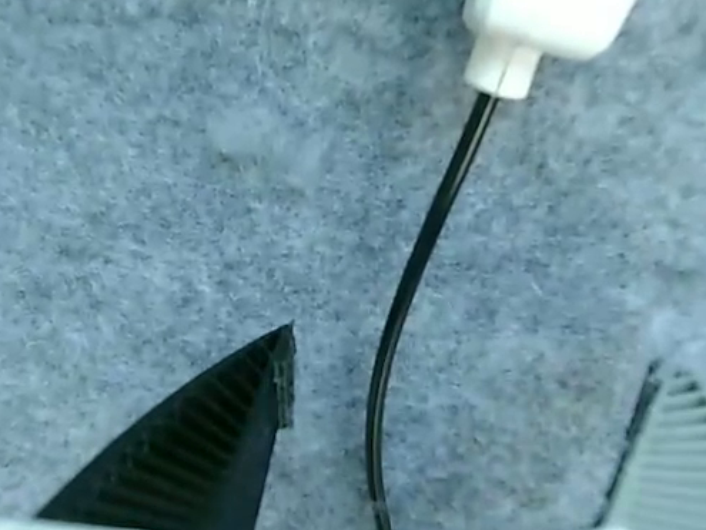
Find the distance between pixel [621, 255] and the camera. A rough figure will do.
0.12 meters
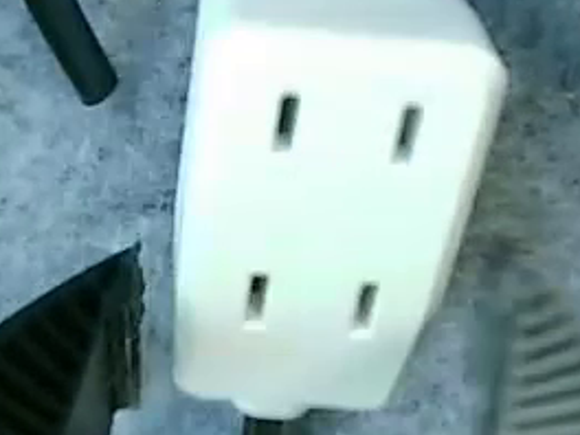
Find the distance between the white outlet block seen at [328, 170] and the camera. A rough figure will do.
0.11 meters
